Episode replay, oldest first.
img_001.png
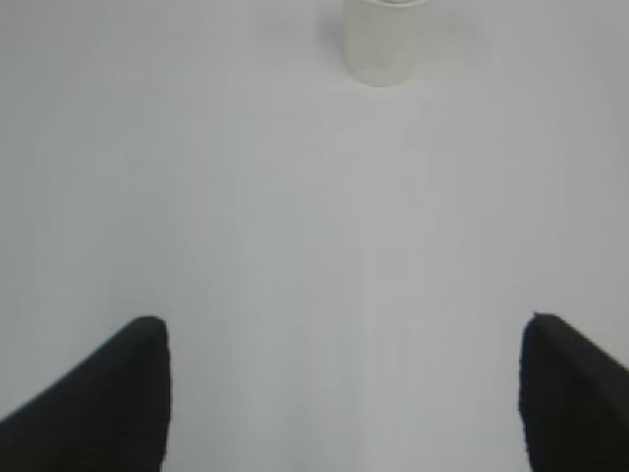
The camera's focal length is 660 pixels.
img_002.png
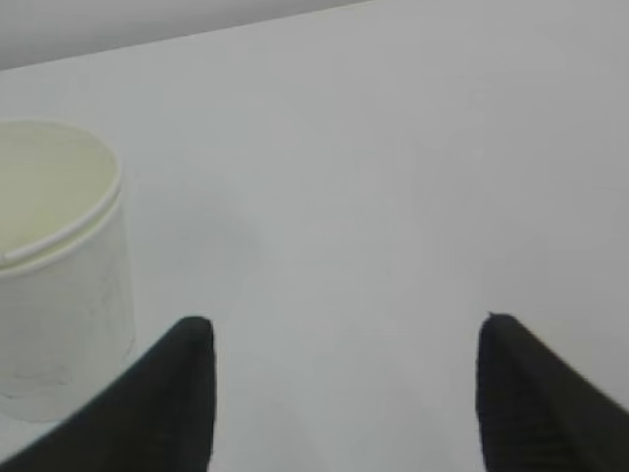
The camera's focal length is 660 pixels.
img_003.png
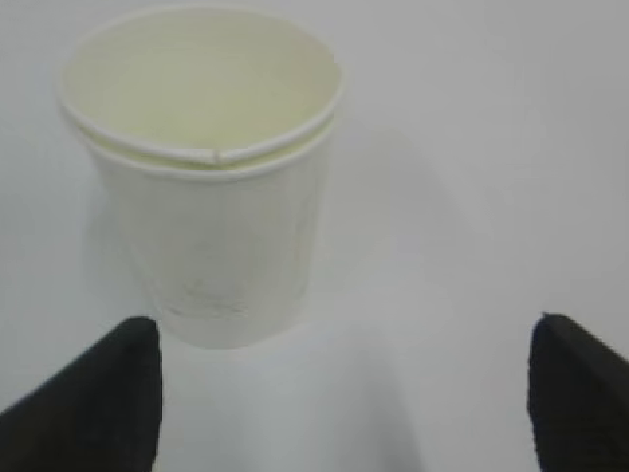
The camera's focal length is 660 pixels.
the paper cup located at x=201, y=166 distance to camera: 0.144m.
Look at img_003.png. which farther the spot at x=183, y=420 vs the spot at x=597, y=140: The spot at x=597, y=140.
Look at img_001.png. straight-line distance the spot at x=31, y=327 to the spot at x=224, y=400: 0.118m.
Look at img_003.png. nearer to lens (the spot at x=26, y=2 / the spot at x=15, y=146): The spot at x=15, y=146.
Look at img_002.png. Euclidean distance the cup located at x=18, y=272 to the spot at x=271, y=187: 0.165m.
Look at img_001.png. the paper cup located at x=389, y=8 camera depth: 0.425m.
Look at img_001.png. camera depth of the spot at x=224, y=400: 0.357m.
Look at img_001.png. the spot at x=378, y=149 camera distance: 0.460m.
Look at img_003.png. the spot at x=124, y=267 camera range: 0.230m.
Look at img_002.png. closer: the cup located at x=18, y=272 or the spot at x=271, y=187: The cup located at x=18, y=272.
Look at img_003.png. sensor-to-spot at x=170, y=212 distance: 0.156m.
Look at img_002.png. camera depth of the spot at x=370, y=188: 0.328m.
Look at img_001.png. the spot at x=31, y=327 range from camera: 0.380m.
